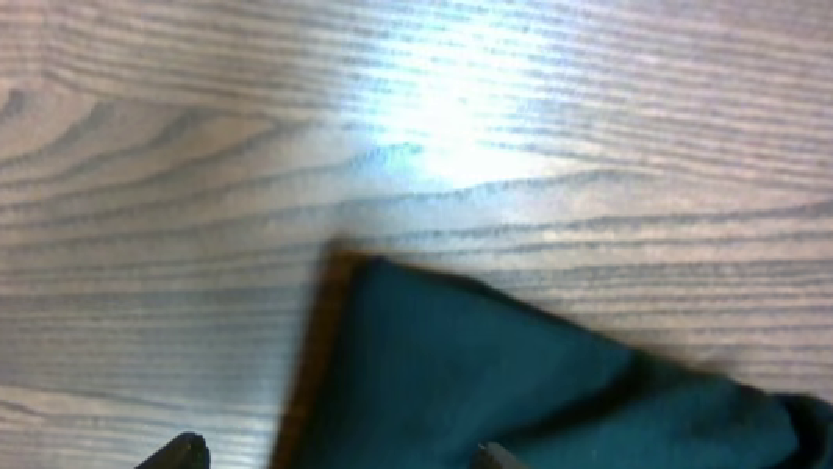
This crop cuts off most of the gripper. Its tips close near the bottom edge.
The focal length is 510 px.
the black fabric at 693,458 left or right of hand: right
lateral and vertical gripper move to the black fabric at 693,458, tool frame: right: 16.1 cm, then down: 10.0 cm
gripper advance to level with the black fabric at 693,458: 10.0 cm
